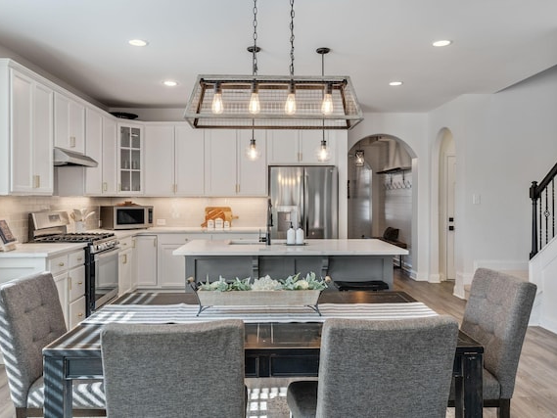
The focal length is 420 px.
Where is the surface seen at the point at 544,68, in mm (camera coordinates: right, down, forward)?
(2712, -1437, 4349)

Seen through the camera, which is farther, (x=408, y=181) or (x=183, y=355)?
(x=408, y=181)

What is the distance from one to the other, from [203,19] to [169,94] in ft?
7.73

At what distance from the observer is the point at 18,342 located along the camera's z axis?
1722 mm

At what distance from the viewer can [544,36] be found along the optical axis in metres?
3.53

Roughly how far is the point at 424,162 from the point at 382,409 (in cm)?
571

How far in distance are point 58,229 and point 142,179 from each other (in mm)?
1641

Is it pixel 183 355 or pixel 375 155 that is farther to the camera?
pixel 375 155

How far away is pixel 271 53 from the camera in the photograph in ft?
12.7

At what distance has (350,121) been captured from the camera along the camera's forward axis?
273cm

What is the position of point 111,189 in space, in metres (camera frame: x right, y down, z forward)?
(-2.17, -0.25, 5.43)

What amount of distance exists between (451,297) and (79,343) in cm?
505

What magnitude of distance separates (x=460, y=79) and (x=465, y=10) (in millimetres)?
1864

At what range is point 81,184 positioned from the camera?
4599 mm

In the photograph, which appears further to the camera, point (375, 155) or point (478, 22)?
point (375, 155)

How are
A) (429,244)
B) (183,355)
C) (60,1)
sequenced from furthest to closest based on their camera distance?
(429,244), (60,1), (183,355)

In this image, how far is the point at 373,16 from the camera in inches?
123

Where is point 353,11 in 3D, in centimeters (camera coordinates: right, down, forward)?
(54, -141, 303)

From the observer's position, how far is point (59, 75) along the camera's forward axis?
4.56 meters

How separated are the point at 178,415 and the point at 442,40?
11.5 feet

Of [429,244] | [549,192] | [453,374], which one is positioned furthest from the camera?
[429,244]

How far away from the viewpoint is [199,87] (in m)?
2.31

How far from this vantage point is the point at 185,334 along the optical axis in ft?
4.11
